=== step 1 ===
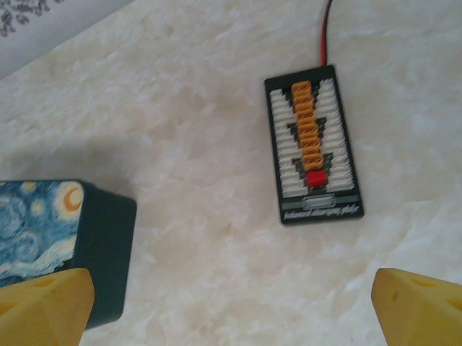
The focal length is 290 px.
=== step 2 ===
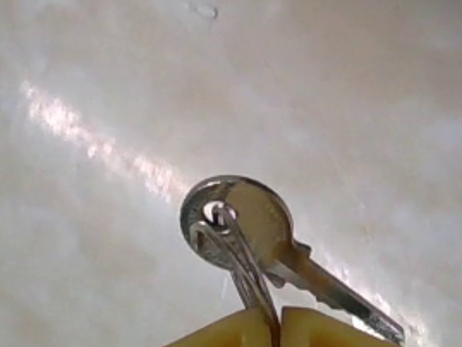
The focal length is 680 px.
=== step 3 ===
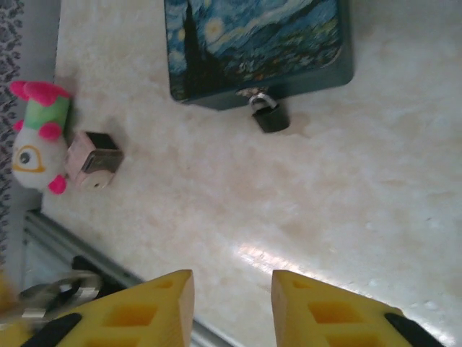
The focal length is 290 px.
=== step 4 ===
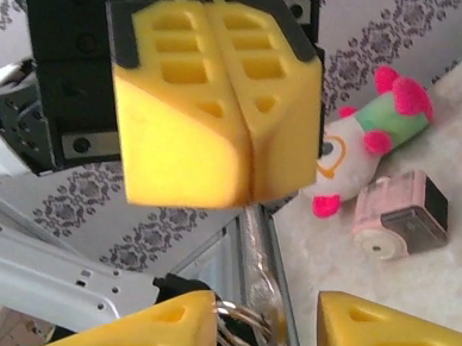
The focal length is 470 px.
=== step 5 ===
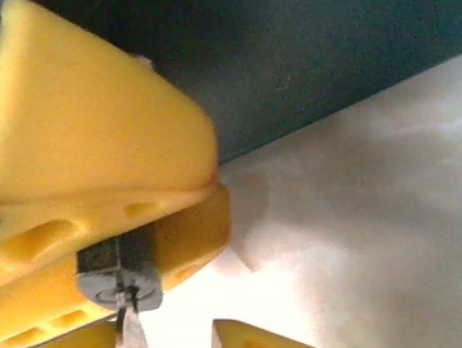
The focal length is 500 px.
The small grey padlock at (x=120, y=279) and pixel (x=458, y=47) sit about 80 millimeters from each other.
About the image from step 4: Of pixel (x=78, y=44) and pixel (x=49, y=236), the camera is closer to pixel (x=78, y=44).
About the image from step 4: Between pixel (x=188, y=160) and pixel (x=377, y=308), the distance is 46 millimeters.
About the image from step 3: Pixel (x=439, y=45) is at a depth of 238 millimeters.
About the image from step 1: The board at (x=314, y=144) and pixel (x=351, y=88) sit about 76 millimeters from each other.
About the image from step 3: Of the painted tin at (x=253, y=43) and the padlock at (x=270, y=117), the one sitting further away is the padlock.
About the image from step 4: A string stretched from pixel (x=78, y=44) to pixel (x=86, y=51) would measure 3 millimeters.
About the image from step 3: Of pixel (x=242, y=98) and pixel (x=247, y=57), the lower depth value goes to pixel (x=247, y=57).
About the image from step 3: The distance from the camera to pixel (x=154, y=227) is 430 millimeters.
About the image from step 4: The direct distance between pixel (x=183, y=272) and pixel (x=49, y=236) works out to 225 millimeters.
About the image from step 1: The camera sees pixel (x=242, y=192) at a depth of 274 millimeters.
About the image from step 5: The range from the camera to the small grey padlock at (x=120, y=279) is 92 millimeters.
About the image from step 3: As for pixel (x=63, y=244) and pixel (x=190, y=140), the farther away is pixel (x=63, y=244).
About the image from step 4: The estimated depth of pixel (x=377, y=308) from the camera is 82 millimeters.
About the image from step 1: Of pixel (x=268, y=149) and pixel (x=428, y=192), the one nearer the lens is pixel (x=428, y=192).
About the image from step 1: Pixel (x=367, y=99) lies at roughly 263 millimeters from the camera.
